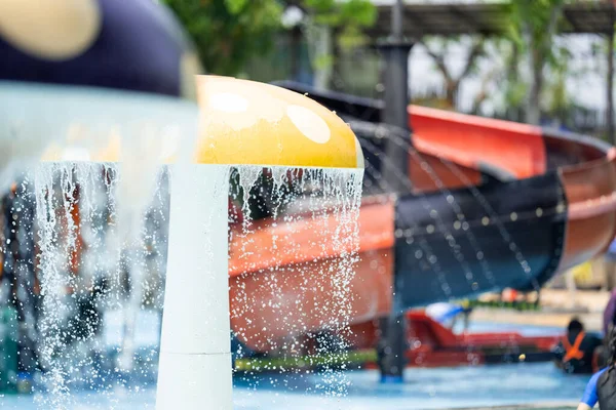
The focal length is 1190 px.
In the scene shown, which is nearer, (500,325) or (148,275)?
(148,275)

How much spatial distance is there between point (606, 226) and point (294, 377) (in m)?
4.48

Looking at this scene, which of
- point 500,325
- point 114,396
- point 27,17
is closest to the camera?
point 27,17

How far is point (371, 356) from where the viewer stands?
1552cm

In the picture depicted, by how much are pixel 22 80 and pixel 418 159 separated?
567 inches

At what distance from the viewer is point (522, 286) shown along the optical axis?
14797 mm

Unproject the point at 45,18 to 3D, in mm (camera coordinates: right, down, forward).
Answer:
(-695, -494, 3162)

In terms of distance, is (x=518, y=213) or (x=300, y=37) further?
(x=300, y=37)

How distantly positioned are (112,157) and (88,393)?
20.0 feet

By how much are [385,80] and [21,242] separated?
15.5 ft

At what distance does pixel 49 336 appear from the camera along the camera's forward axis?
1327 centimetres

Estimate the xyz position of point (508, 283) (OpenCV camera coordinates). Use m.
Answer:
(2.44, 0.96, 14.53)

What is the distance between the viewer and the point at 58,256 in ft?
47.8

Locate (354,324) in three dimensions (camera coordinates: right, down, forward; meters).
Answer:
(0.61, 1.56, 15.54)

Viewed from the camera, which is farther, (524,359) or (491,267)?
(524,359)

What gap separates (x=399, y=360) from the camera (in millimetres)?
14078

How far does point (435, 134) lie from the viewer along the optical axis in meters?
17.9

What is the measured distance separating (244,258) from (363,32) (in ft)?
86.6

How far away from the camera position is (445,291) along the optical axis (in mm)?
13969

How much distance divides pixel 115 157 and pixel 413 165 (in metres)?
12.9

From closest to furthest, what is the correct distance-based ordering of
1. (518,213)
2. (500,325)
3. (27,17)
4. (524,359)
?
(27,17) → (518,213) → (524,359) → (500,325)

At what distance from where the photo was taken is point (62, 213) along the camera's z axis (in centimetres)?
1374

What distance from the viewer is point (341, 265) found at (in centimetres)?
1304
